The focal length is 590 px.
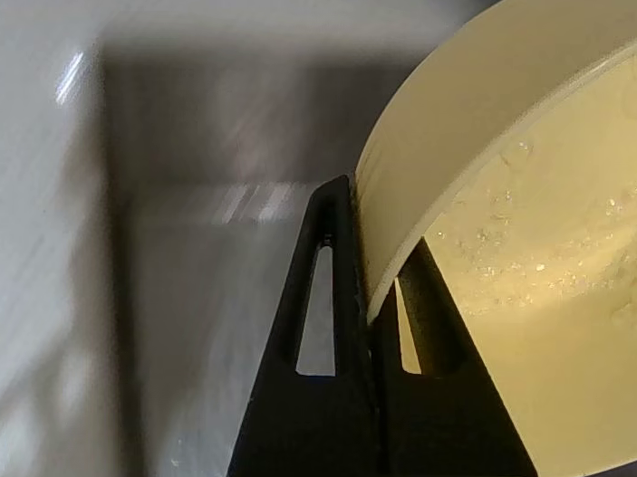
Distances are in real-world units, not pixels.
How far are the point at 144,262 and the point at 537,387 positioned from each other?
0.405m

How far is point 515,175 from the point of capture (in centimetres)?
15.3

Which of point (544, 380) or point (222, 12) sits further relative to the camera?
point (222, 12)

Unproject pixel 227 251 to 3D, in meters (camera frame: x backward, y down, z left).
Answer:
(-0.540, 0.011, 0.082)

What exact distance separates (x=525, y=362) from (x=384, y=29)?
28.6cm

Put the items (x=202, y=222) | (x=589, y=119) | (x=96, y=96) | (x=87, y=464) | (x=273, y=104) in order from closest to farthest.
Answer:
(x=589, y=119)
(x=87, y=464)
(x=96, y=96)
(x=273, y=104)
(x=202, y=222)

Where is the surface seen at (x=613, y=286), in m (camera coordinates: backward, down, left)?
(-0.167, 0.013, -0.082)

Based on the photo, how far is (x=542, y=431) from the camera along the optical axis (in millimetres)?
154

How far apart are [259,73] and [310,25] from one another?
49 mm

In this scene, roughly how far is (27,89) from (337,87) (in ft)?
0.613

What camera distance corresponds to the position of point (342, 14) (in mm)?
386

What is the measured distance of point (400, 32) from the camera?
0.397 m

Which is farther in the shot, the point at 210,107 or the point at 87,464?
the point at 210,107

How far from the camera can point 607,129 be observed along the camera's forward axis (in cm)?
14.8

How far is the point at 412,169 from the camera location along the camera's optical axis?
9.7 centimetres

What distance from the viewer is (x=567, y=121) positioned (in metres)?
0.147

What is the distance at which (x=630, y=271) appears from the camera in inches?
6.54
